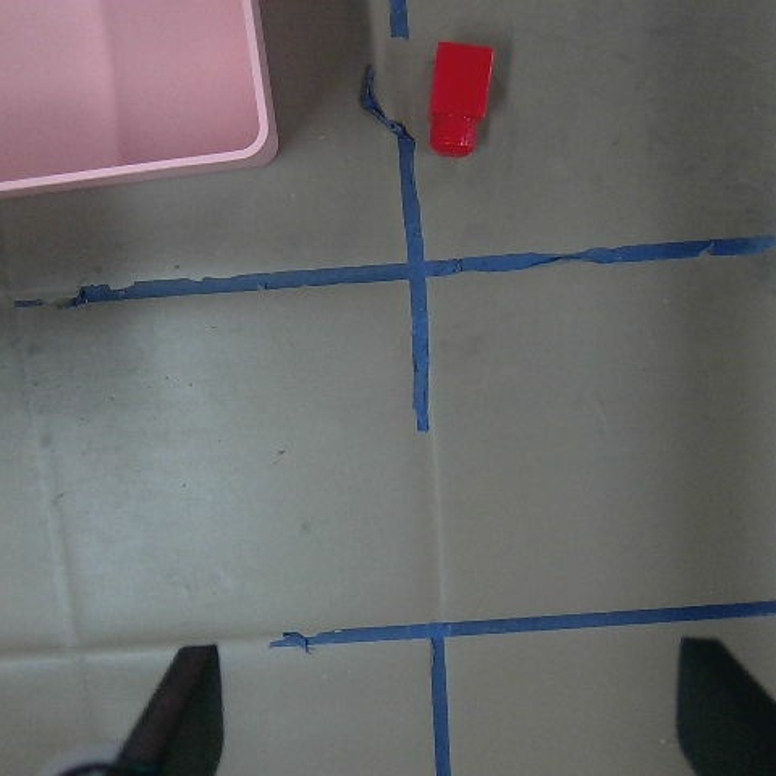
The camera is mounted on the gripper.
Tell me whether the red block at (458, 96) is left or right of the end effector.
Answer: right
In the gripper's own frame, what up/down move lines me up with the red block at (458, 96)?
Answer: 7.4 inches up
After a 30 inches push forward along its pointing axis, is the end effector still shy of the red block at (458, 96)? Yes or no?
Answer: no
